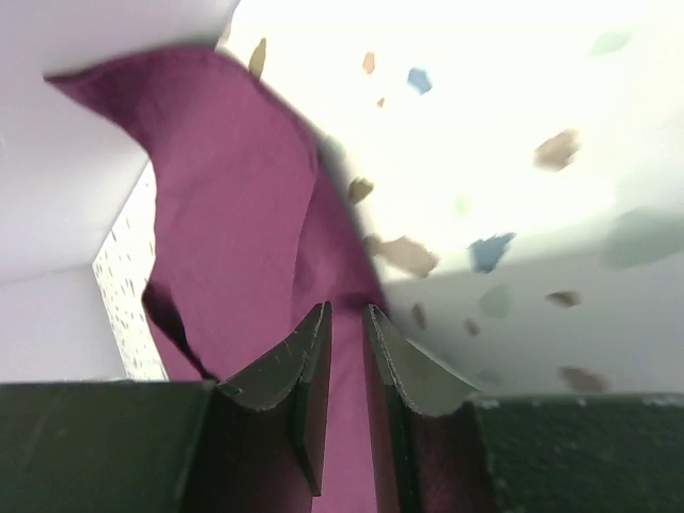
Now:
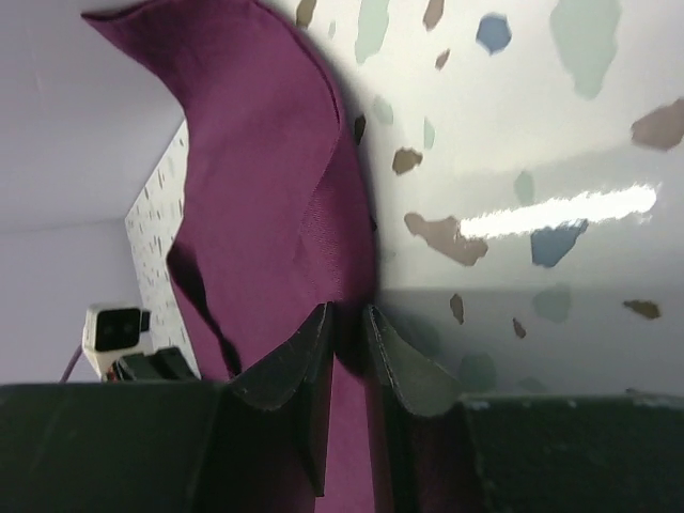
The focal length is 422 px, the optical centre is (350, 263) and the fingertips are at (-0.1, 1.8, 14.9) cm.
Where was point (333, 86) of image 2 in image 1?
[296, 124]
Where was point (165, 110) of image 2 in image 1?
[128, 155]
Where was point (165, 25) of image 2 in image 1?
[125, 80]
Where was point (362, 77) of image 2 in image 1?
[313, 119]
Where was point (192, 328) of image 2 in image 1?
[172, 366]
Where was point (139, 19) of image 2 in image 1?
[100, 77]
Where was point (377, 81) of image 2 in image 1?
[327, 123]
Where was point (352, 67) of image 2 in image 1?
[303, 111]
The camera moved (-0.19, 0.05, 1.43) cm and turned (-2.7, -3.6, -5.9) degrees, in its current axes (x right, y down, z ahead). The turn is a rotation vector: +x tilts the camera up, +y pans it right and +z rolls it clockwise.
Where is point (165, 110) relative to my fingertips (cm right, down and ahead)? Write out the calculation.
Match in image 1: (128, 155)
Lens distortion: small
Without the rotation = (128, 155) rotated by (2.7, 3.6, 5.9) degrees = (171, 116)
Shift in x = 171 − 165 = 6 px, too small to triangulate
Estimated depth ≈ 29.4 cm
Right of the camera ≈ -13.1 cm
Down from the camera ≈ -10.8 cm
From the fingertips = (right, down, depth) − fingertips = (-13.1, -10.8, 29.4) − (-0.1, 1.8, 14.9) = (-13.0, -12.6, 14.5) cm
Would the fingertips close on that exact spot? no
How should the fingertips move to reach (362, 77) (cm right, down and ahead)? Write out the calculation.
Match in image 1: (313, 119)
Lens distortion: small
Without the rotation = (313, 119) rotated by (2.7, 3.6, 5.9) degrees = (355, 95)
Shift in y = 95 − 77 = 18 px
Pixels from centre = 95 − 263 = -168 px
Depth = (focal length × move down − pixels from centre × move ahead) / shift = (422 × 0.05 − (-168) × 1.43) / 18 = (21.1 − (-240.24)) / 18 = 261.34 / 18 = 14.5 cm
Right of the camera = (x − centre x) × depth / focal length = (362 − 350) × 14.5 / 422 = 0.4 cm
Down from the camera = (y − centre y) × depth / focal length = (77 − 263) × 14.5 / 422 = -6.4 cm
From the fingertips = (right, down, depth) − fingertips = (0.4, -6.4, 14.5) − (-0.1, 1.8, 14.9) = (0.5, -8.2, -0.4) cm
Would the fingertips close on that exact spot? no
